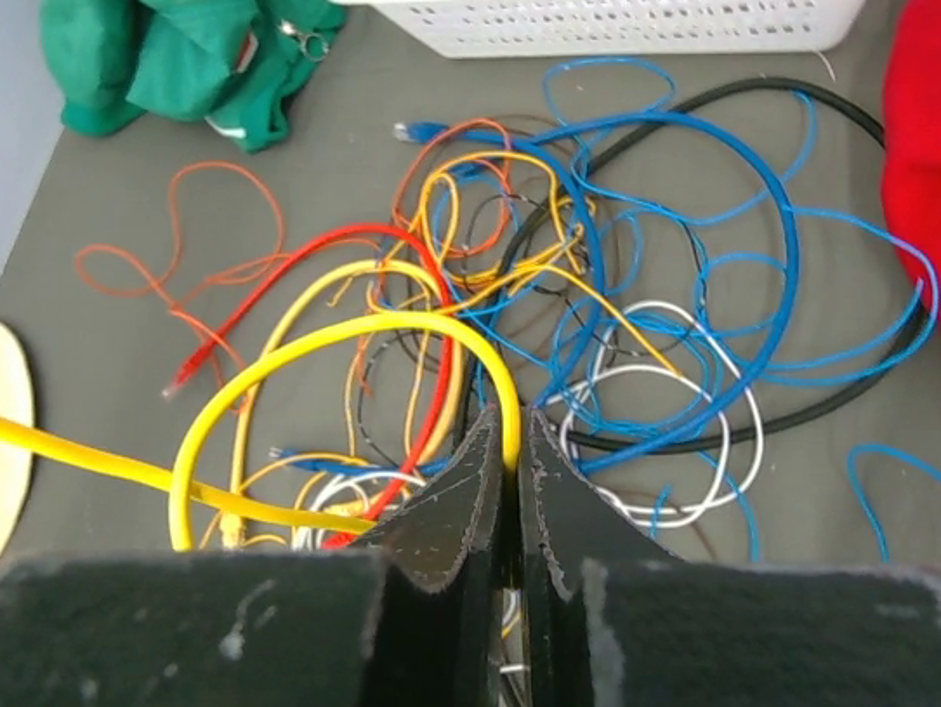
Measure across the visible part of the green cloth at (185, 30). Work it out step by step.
Physical span ≈ 24.2 cm
Edges: (40, 30), (337, 30)
Span in the image = 337 - 40 = 297 px
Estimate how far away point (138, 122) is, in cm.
60.4
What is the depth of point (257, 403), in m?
0.454
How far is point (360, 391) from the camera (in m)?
0.429
